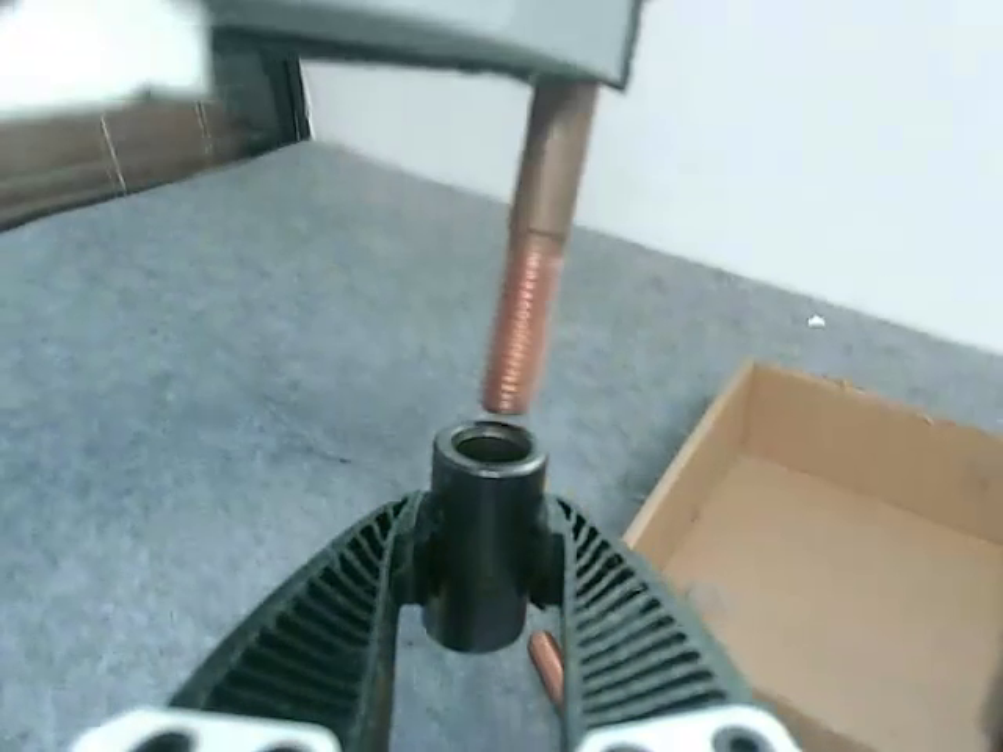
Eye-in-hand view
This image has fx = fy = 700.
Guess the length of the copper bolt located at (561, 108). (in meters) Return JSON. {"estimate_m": 0.053}
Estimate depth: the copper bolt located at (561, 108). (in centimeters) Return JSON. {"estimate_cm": 10.9}
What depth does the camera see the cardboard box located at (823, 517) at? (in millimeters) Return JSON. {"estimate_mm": 302}
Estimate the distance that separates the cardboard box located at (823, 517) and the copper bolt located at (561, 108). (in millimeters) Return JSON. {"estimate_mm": 250}
